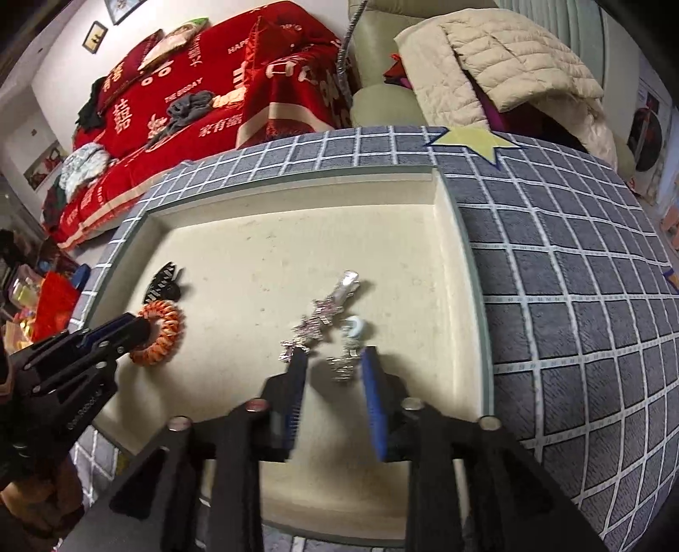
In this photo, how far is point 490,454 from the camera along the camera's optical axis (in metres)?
0.053

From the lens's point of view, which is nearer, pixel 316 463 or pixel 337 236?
pixel 316 463

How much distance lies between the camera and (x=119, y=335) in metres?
0.137

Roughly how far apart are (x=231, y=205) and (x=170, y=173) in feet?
0.908

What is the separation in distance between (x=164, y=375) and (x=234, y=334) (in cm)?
6.5

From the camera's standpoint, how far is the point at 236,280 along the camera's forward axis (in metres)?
0.181

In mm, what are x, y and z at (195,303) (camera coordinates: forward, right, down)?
(177, -103, 10)

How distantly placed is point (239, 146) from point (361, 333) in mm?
833

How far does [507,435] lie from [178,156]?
120.8 centimetres

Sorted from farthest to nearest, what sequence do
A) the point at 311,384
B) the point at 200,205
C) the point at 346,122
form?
the point at 346,122, the point at 200,205, the point at 311,384

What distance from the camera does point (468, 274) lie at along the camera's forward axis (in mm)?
116

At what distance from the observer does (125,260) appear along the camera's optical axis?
0.671 ft

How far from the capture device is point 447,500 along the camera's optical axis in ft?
0.134

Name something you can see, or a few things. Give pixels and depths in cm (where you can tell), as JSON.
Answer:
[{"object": "silver star hair clip", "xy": [322, 314], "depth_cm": 14.2}, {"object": "orange-and-white coil hair tie", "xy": [163, 327]}, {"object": "white bead", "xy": [356, 327], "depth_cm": 14.1}, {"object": "grey checked tablecloth", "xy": [572, 297]}, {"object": "cream-lined tray", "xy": [467, 237], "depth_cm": 12.7}]

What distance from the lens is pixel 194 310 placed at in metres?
0.174

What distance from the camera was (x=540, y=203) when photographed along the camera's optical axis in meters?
0.169

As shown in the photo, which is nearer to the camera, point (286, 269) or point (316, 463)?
point (316, 463)

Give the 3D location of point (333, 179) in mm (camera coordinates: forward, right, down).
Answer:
(183, 1, -83)
